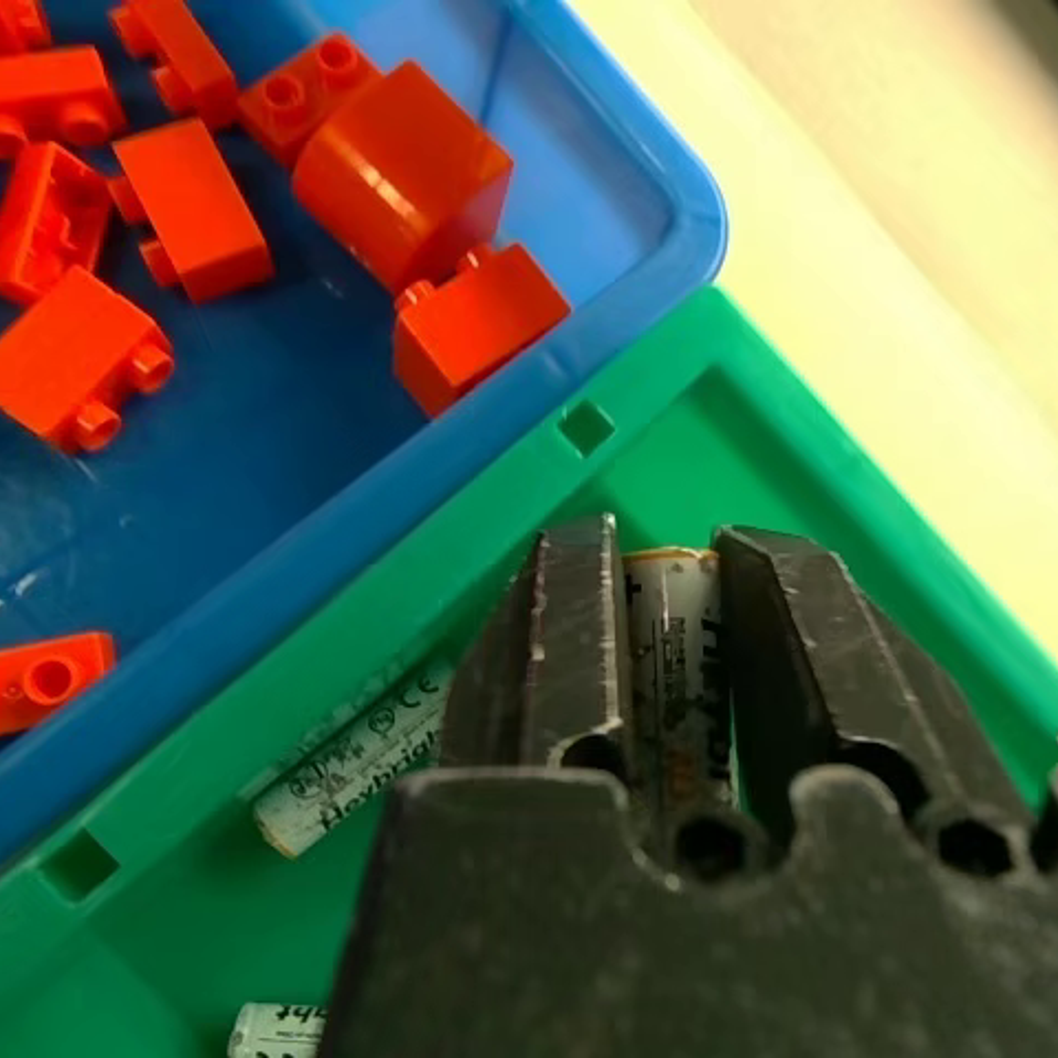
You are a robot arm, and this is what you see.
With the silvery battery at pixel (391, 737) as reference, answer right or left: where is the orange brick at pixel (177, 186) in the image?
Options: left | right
left
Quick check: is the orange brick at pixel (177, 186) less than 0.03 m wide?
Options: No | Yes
Yes
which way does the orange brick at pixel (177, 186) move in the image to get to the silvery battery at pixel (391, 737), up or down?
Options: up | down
down
